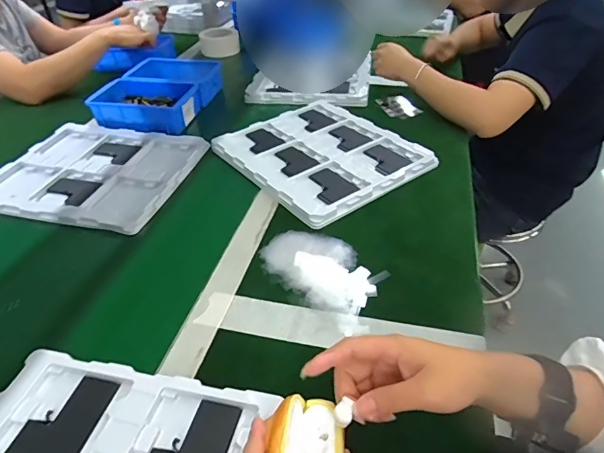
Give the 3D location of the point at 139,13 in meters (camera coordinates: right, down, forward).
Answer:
(-0.449, -0.591, 1.196)

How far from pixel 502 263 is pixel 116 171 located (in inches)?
48.63

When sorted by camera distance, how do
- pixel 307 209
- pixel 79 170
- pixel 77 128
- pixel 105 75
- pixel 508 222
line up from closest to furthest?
pixel 307 209 → pixel 79 170 → pixel 77 128 → pixel 508 222 → pixel 105 75

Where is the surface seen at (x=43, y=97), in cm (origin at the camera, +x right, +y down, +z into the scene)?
(-60.8, -30.4, 101.7)

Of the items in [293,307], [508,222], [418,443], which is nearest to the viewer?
[418,443]

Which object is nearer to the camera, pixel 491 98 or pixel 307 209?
pixel 307 209

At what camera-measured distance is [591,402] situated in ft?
1.146

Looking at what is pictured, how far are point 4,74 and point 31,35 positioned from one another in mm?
326

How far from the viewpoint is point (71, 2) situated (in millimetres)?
1586

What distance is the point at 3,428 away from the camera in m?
0.403

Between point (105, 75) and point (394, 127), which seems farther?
point (105, 75)

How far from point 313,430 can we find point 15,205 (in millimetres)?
612

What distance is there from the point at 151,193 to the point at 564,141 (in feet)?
2.885

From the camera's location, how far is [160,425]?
39.8cm

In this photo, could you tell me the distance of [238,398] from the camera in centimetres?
41.2

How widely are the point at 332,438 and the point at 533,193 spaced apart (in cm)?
90.0

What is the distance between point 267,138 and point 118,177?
11.09 inches

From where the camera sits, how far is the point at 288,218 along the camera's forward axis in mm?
672

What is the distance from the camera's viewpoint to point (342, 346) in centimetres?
34.0

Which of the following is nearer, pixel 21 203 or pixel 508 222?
pixel 21 203

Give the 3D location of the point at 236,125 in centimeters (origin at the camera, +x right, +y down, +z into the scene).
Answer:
(-15.3, -23.8, 101.9)

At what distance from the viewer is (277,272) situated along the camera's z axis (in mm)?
571

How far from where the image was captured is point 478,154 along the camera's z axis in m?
1.017
